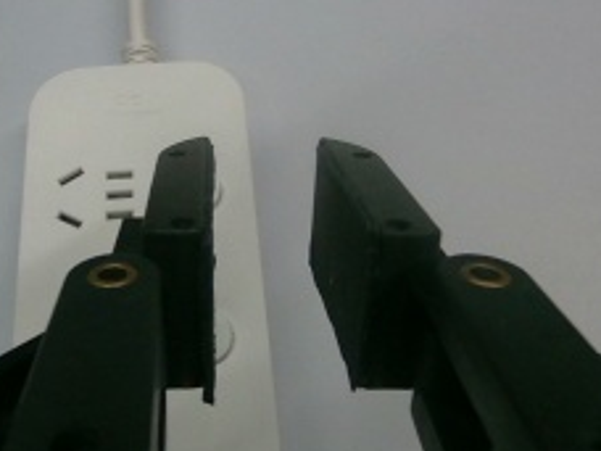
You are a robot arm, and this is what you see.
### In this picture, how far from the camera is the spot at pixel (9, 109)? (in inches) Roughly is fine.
about 8 in

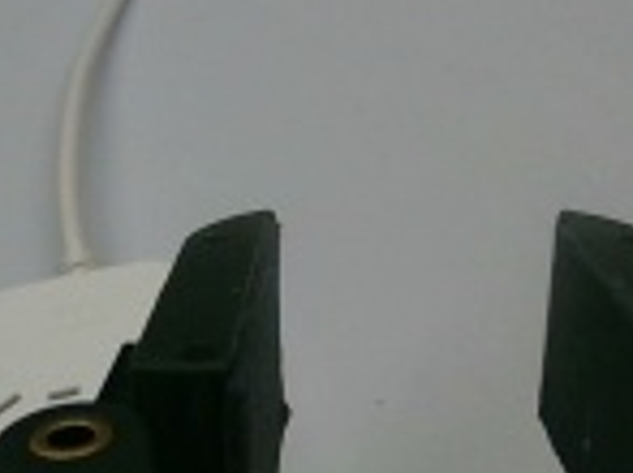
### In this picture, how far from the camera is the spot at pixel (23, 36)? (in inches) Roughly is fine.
about 16 in

